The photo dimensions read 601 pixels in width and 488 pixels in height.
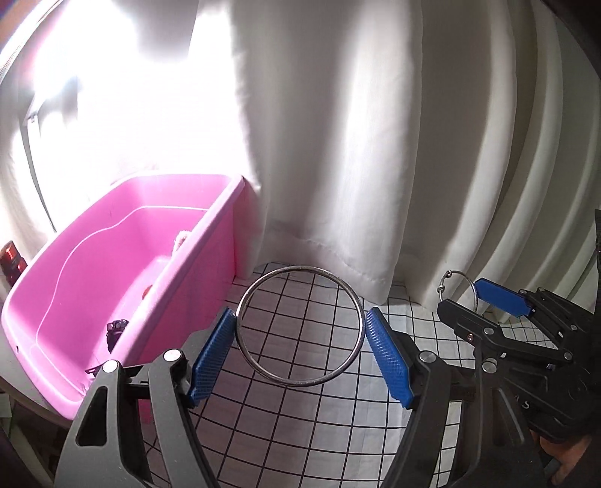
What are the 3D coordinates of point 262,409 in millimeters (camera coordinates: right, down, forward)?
(-47, 201, 241)

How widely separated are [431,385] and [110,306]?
1.468ft

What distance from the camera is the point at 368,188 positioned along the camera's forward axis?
0.860ft

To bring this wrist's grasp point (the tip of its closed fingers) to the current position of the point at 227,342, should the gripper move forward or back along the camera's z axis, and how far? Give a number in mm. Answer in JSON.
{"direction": "back", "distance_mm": 30}

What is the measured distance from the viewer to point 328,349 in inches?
12.46

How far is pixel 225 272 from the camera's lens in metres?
0.35

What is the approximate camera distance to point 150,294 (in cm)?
14.2

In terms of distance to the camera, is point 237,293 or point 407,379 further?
point 237,293

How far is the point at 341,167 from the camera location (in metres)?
0.29

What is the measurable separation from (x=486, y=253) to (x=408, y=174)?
0.19 metres

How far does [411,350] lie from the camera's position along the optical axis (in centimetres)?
7.7

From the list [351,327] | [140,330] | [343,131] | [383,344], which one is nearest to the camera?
[383,344]

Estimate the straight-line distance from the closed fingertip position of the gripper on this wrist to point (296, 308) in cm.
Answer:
24.7

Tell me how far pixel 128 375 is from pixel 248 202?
29.0cm

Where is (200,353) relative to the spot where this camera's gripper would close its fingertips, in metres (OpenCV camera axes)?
(-0.038, 0.004, -0.055)

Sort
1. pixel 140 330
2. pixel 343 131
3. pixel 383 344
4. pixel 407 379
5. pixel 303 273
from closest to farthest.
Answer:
pixel 407 379 → pixel 383 344 → pixel 140 330 → pixel 343 131 → pixel 303 273

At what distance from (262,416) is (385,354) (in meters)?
0.23

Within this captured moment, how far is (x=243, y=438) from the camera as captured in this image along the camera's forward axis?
8.12 inches

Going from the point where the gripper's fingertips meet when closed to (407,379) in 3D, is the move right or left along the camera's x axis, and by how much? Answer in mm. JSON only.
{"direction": "right", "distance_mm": 37}

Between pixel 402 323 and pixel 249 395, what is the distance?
268mm

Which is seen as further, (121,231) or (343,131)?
(121,231)

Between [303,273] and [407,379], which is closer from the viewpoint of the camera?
[407,379]

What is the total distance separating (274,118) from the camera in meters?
0.27

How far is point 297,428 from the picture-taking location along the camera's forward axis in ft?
0.73

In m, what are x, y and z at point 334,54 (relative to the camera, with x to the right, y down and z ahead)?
(0.044, -0.248, 0.210)

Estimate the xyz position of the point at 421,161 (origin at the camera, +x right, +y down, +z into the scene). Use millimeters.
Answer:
(164, -121, 266)
